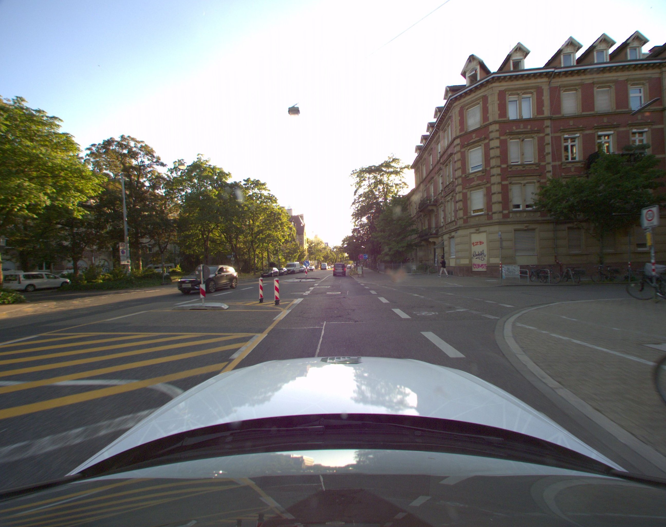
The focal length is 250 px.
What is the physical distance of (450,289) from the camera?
1407cm

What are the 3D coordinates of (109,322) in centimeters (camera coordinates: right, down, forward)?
(-659, 173, 719)

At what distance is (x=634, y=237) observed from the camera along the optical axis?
18.8 m

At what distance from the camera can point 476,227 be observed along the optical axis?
814 inches

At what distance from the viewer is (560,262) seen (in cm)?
1900

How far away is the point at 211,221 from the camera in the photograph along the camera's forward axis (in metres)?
27.1

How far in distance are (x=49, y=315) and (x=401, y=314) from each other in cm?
1320

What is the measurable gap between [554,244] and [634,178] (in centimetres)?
631

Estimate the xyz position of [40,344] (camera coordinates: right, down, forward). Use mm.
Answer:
(-6109, 1664, 5123)

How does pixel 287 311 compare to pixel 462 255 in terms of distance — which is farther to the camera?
pixel 462 255

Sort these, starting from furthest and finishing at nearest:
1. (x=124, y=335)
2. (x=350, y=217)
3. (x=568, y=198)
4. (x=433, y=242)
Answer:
(x=350, y=217) > (x=433, y=242) > (x=568, y=198) > (x=124, y=335)

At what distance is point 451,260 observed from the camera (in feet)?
79.6

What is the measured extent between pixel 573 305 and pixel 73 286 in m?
34.2

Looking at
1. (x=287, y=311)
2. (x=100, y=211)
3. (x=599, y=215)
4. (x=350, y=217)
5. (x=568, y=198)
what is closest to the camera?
(x=287, y=311)

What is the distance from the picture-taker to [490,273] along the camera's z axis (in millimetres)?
19914

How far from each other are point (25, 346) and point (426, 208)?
31282 millimetres

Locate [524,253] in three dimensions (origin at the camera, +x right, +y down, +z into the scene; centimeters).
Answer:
(1462, -69, 1953)

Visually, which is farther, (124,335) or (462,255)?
(462,255)

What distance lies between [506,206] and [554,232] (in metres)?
3.99

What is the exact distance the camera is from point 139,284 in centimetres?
2297

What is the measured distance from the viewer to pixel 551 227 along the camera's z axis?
19.2m

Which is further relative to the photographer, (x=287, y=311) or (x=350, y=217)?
(x=350, y=217)

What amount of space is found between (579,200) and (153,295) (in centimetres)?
2582
